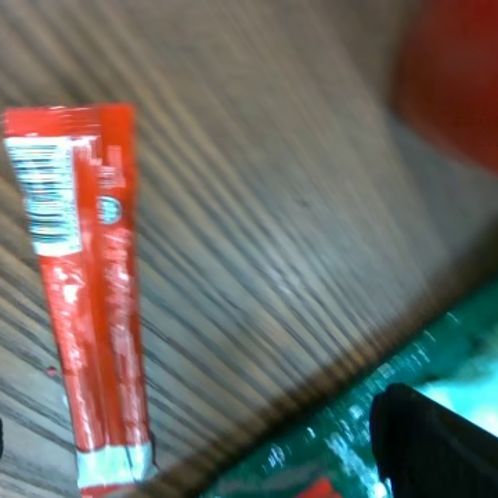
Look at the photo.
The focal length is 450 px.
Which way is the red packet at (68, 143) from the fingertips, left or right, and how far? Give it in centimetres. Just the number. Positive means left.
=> 3.2
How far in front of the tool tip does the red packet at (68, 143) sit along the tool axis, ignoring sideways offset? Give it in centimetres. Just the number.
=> 4.8
